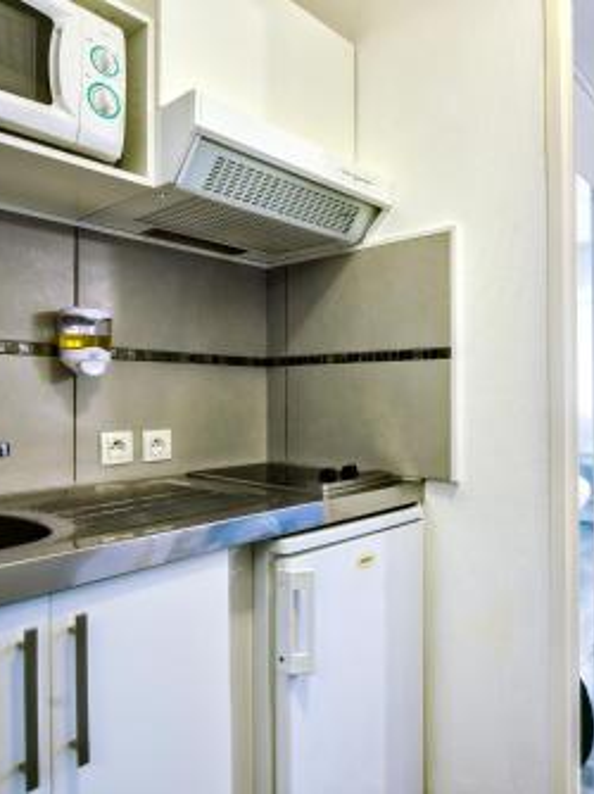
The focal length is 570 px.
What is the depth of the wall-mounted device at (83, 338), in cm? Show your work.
Edges: (83, 307), (83, 375)
Real size ≈ 16.8 cm
Size in pixels = 375 - 307 = 68 px
Depth = focal length × real size / size in pixels = 570 × 16.8 / 68 = 140.8 cm
